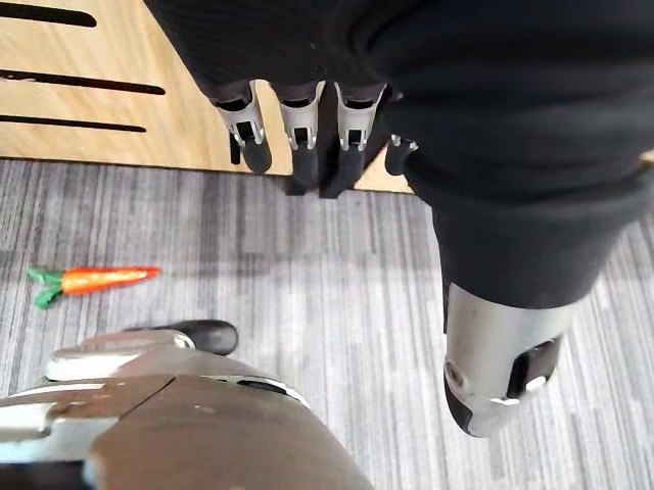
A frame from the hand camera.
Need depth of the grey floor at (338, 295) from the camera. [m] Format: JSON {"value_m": 0.66}
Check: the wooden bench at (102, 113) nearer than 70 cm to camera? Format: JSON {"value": true}
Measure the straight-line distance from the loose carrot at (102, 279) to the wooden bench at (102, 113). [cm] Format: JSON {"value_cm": 28}
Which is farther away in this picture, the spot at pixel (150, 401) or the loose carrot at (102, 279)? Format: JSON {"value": "loose carrot at (102, 279)"}
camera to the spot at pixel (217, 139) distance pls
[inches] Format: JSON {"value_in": 19}
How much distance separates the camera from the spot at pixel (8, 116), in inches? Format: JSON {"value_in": 15}
